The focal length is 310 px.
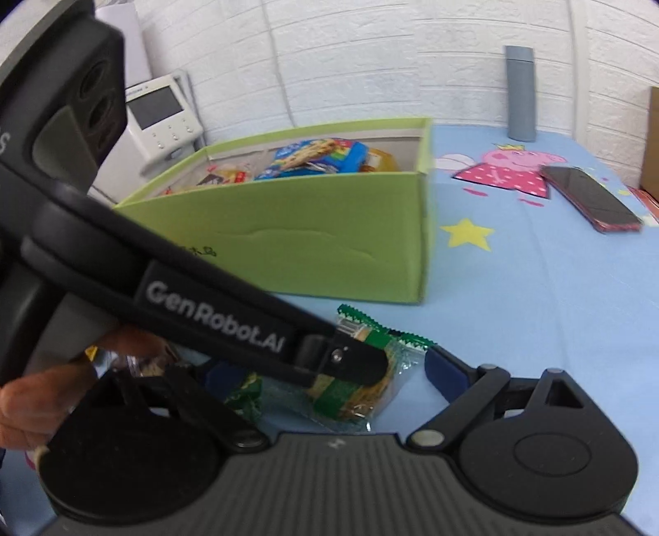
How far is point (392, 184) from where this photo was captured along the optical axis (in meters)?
0.15

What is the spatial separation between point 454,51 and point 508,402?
651mm

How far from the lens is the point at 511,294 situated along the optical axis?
0.19 meters

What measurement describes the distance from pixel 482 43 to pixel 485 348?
60.6cm

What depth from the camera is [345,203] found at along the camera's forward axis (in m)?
0.16

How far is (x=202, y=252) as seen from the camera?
22.6 cm

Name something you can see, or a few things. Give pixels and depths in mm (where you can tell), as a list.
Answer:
- phone (589, 198): 252 mm
- grey bottle (520, 93): 405 mm
- green pea packet (247, 396)
- box (313, 231): 180 mm

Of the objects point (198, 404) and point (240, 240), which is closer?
point (198, 404)

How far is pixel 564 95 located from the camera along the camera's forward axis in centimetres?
42.6

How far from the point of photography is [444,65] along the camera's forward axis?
1.620 feet

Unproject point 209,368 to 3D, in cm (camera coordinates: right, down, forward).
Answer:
(-4.7, 3.3, 9.9)

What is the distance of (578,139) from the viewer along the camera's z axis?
0.47 m

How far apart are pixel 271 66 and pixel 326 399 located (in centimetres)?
74.5

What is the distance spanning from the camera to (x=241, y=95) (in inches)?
26.46

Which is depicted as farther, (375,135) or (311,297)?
(375,135)

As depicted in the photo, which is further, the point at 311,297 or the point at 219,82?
the point at 219,82

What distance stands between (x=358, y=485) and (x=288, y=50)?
77.0 centimetres

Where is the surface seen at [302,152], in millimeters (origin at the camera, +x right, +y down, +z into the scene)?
(-31, -100, 237)
